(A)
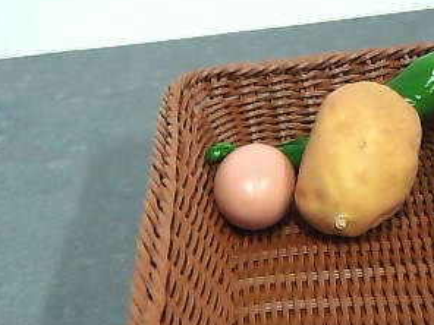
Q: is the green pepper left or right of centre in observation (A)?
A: right
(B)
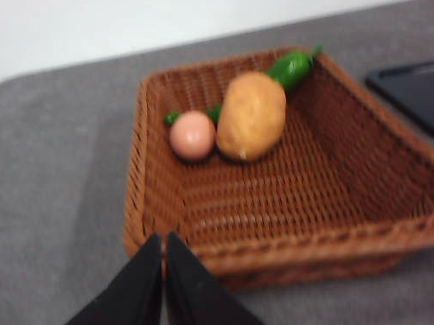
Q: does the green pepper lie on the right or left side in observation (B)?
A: right
